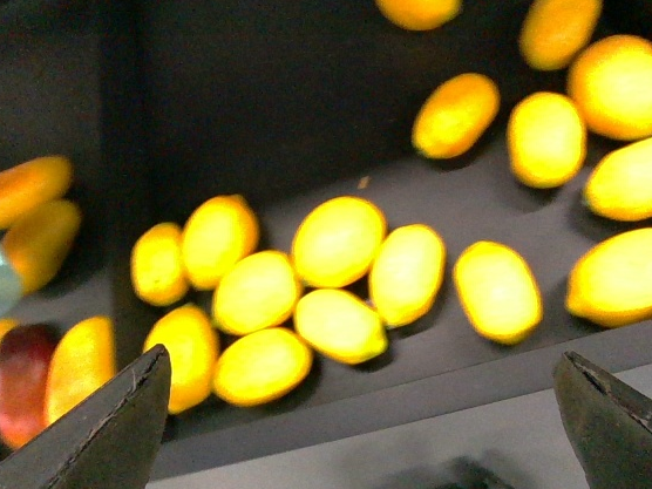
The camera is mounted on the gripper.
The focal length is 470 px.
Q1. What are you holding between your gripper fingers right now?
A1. Nothing

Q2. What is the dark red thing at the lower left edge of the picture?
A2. A dark red, rounded fruit-like object

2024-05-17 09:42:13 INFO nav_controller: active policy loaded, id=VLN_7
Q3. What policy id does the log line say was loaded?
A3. The log line says the loaded policy id was VLN_7.

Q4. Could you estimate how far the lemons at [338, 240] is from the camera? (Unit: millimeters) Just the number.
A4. 363

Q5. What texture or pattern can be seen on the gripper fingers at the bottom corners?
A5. Fine, speckled dark texture

